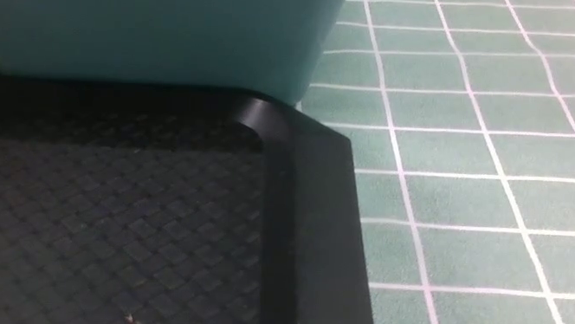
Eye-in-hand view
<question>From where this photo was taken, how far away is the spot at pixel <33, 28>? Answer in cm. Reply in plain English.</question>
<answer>The distance between the lens and the spot at pixel <33, 28> is 38.8 cm.</answer>
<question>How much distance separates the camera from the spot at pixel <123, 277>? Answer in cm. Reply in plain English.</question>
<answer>The estimated depth of the spot at pixel <123, 277> from the camera is 30.7 cm.</answer>
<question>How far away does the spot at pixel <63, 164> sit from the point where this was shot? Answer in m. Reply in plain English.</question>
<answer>Seen from the camera, the spot at pixel <63, 164> lies at a depth of 0.366 m.</answer>
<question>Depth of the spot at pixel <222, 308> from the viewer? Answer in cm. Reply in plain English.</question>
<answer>From where the picture was taken, the spot at pixel <222, 308> is about 29.7 cm away.</answer>
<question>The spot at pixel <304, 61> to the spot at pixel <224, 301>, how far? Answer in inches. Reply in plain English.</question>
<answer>The straight-line distance between the spot at pixel <304, 61> and the spot at pixel <224, 301> is 5.9 in.</answer>
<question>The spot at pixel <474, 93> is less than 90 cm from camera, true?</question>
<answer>Yes.</answer>
